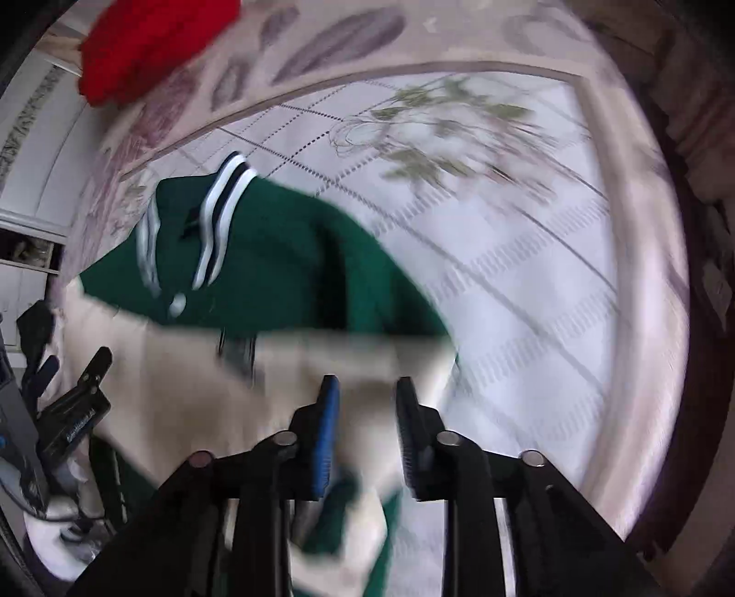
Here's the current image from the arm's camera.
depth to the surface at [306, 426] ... 8.3 cm
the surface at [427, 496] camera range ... 6.7 cm
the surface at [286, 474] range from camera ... 6.7 cm
